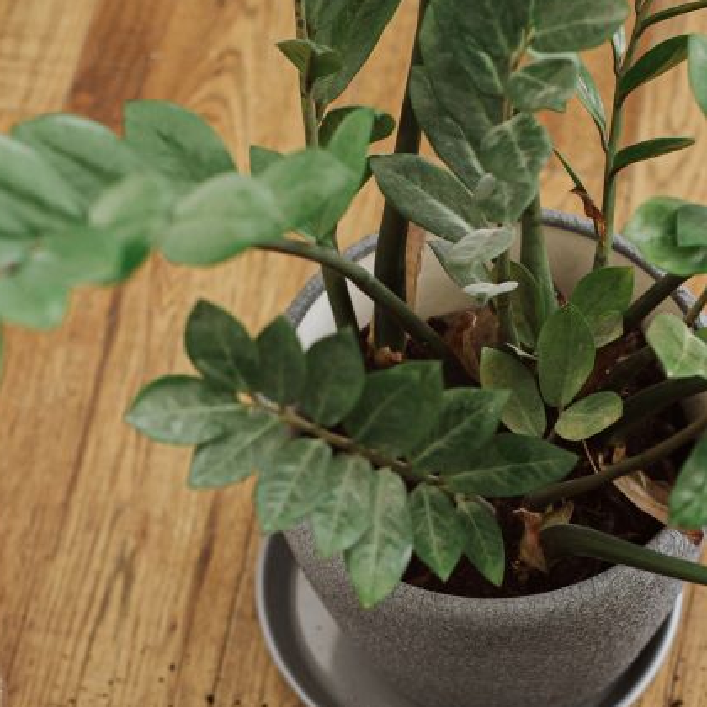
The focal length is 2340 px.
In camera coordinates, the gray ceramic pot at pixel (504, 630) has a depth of 43.1 inches.
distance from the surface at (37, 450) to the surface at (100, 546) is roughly 2.8 inches
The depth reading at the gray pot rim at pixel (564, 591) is 42.8 inches.
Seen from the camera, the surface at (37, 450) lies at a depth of 55.0 inches.
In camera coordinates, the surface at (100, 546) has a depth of 54.4 inches.
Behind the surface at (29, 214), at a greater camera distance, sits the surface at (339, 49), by 8.8 inches.
